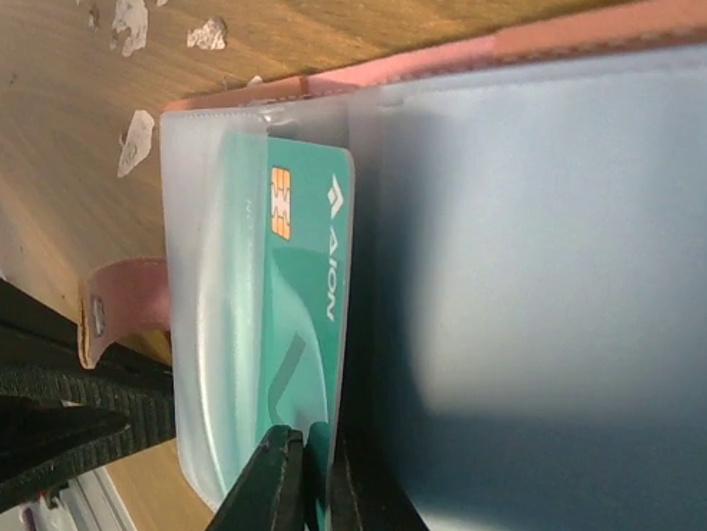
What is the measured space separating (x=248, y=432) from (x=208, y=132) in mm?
61

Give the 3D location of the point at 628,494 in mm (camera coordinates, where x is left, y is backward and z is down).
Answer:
(-33, -68, 27)

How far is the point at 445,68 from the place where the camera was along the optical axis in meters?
0.082

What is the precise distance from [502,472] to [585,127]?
0.157ft

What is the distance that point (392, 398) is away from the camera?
0.315ft

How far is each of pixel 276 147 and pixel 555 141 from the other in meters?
0.044

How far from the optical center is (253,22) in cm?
11.7

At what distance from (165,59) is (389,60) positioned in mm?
87

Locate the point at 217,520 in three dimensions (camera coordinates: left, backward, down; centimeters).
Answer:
(1.5, -6.0, 2.8)

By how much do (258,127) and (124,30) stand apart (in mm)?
104

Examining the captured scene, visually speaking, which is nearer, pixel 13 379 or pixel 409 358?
pixel 409 358

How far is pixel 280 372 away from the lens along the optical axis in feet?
0.327

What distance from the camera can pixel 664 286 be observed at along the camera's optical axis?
0.207 ft

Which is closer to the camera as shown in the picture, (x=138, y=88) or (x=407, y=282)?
(x=407, y=282)

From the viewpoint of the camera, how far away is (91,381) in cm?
14.0

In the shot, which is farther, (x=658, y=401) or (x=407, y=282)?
(x=407, y=282)

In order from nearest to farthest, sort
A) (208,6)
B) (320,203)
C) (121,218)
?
(320,203) < (208,6) < (121,218)

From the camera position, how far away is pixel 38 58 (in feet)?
0.824

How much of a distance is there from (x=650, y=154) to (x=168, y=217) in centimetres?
10.3

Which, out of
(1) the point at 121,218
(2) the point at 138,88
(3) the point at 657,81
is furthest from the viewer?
(1) the point at 121,218

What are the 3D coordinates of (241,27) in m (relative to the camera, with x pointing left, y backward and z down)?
(0.024, -0.120, -0.052)

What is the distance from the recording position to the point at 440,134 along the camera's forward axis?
3.21 inches

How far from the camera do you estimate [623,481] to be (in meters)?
0.069
